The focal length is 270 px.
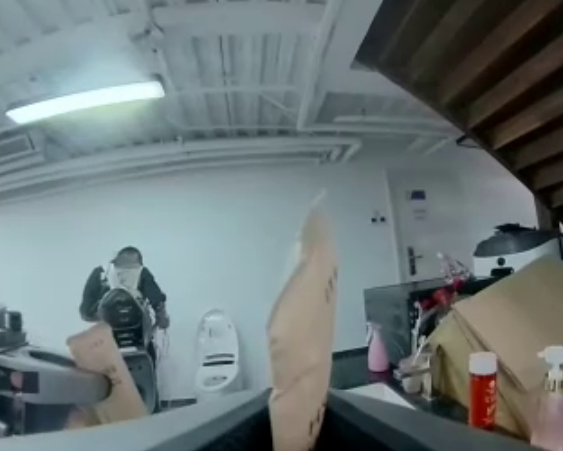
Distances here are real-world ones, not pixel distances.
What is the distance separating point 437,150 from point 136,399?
4.05 metres

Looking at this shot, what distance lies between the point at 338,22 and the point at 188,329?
279.1 centimetres

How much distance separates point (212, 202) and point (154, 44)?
5.553 feet

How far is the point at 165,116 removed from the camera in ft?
7.85

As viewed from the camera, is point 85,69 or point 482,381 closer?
point 482,381

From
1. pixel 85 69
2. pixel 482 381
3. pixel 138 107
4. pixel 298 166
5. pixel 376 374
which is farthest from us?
pixel 298 166

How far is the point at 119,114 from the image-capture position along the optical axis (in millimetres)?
2229

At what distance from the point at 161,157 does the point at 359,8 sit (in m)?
2.07

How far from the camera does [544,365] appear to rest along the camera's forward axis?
15.57 inches

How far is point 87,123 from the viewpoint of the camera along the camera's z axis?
2.22 meters

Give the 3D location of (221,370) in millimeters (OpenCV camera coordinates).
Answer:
(-584, 1350, 2319)

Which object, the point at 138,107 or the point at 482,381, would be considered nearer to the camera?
the point at 482,381

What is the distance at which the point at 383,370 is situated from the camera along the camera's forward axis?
0.95 metres

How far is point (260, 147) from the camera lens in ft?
8.40

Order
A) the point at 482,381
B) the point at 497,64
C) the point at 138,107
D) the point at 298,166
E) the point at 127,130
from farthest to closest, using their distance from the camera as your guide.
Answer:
1. the point at 298,166
2. the point at 127,130
3. the point at 138,107
4. the point at 497,64
5. the point at 482,381

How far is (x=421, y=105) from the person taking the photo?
258.6 cm

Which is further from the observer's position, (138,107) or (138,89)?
(138,107)

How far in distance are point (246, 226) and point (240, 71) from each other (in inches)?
57.62

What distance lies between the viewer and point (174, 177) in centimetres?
281.2

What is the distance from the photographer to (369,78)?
1.92 metres

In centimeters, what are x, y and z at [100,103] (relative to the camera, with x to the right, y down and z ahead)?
(-124.0, -84.8, 163.1)

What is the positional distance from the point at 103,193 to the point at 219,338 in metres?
1.96

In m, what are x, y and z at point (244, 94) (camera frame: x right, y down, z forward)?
(-0.343, -1.191, 2.374)
